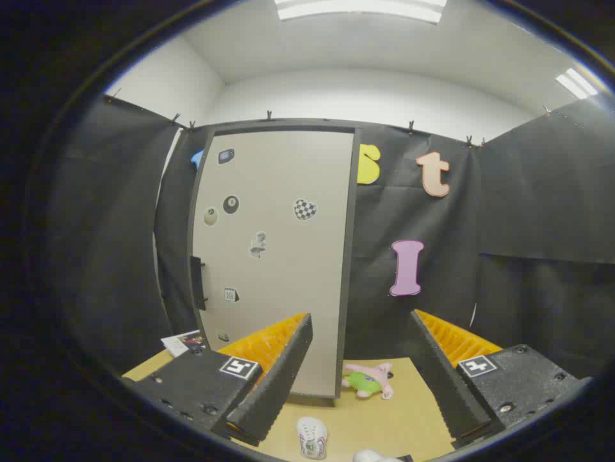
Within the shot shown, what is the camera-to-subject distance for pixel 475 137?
2.669 ft

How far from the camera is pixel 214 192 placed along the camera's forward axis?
0.46 meters

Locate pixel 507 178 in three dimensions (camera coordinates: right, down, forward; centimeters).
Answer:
(92.9, -31.0, 59.9)

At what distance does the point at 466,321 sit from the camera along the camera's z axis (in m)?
0.79

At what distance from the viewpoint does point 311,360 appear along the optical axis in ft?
1.37

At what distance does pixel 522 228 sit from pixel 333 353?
92.5 cm

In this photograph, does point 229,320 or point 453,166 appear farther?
point 453,166

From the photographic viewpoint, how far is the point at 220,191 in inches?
17.86

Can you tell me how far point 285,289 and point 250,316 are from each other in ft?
0.43

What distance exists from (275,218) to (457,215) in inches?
36.58

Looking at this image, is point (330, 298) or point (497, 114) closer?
point (330, 298)

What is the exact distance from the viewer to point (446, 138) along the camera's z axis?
0.85 m

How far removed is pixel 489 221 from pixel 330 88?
133.0cm

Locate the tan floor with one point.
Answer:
(386, 417)

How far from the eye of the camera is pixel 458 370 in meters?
0.05

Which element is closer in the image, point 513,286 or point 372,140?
point 513,286

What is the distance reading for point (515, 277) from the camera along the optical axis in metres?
0.54

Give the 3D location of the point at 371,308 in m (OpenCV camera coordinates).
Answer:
(0.306, 0.452, 0.932)
